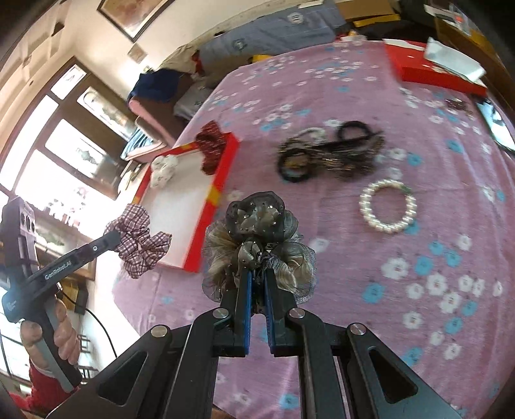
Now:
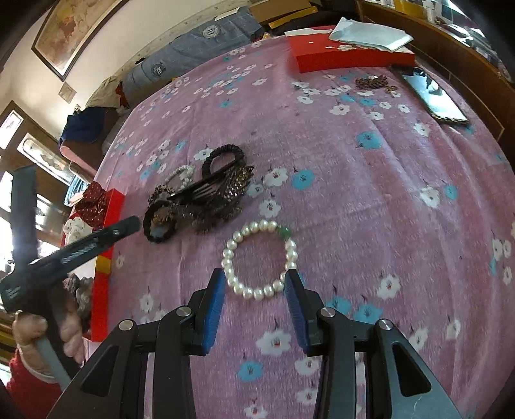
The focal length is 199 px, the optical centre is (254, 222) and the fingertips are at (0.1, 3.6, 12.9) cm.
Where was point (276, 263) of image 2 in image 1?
[400, 210]
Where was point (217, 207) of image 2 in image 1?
[363, 161]
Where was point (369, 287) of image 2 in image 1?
[454, 239]
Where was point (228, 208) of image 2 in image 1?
[366, 166]
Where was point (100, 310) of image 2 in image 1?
[202, 239]
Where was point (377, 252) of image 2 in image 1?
[459, 218]
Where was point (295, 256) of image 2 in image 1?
[416, 207]
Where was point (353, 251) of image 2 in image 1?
[446, 214]
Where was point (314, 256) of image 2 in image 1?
[424, 211]
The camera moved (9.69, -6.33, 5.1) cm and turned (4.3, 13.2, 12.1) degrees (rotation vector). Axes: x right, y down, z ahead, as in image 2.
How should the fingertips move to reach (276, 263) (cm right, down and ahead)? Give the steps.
Match in image 1: (400, 210)
Lens distortion: too large to triangulate
Estimated depth: about 16.4 cm
Right of the camera = (x - centre x) * depth / focal length = (276 - 254) * 16.4 / 199 = 1.8 cm
Down from the camera = (y - centre y) * depth / focal length = (263 - 222) * 16.4 / 199 = 3.4 cm
From the fingertips = (right, down, depth) - fingertips = (1.8, 3.4, 16.4) - (0.1, 3.6, 12.9) = (1.7, -0.2, 3.5) cm
Between the fingers? no
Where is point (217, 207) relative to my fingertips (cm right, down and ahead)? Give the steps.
Match in image 1: (363, 161)
Lens distortion: too large to triangulate
Estimated depth: about 18.0 cm
Right of the camera = (x - centre x) * depth / focal length = (217 - 254) * 18.0 / 199 = -3.3 cm
Down from the camera = (y - centre y) * depth / focal length = (207 - 222) * 18.0 / 199 = -1.4 cm
From the fingertips = (right, down, depth) - fingertips = (-3.3, -1.4, 18.0) - (0.1, 3.6, 12.9) = (-3.4, -5.0, 5.1) cm
Between the fingers? no
